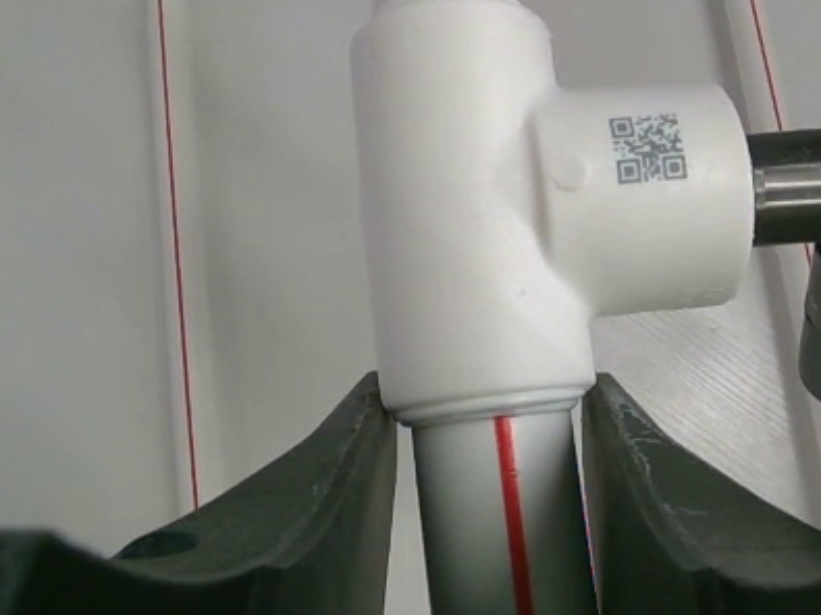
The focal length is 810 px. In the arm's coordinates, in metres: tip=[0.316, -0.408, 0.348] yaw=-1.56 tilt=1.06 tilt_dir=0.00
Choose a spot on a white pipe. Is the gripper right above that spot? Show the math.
White pipe: pixel (501, 493)
Spot straight below the gripper: (498, 387)
Error right in the image ≈ 0.000 m
Error up in the image ≈ -0.017 m
Image right, in the arm's axes = (cos(yaw), sin(yaw)) = (cos(-1.56), sin(-1.56)) = (0.011, -1.000)
Image up, in the arm's axes = (-sin(yaw), cos(yaw)) = (1.000, 0.011)
Move = error right * image right + error up * image up = 0.000 * (0.011, -1.000) + (-0.017) * (1.000, 0.011) = (-0.017, 0.000) m
Goal = tip + move = (0.316, -0.408) + (-0.017, 0.000) = (0.299, -0.408) m
Distance to move = sqrt((-0.017)^2 + 0.000^2) = 0.017 m
Lined up (within 0.02 m)? 0.017 < 0.02, so yes
